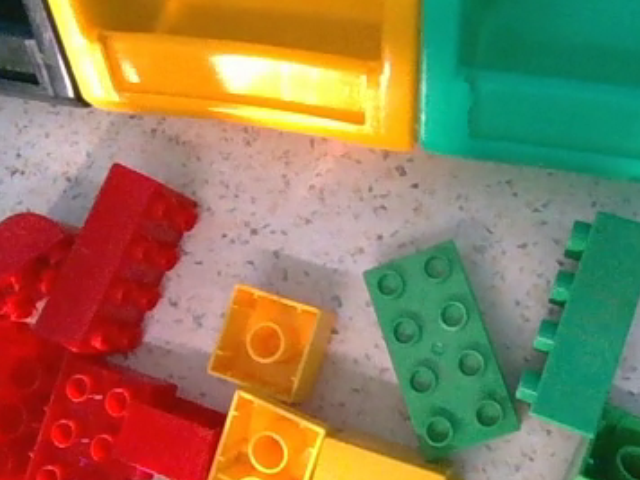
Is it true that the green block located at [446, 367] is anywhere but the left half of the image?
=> Yes.
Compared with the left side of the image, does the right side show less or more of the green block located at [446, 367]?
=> More.
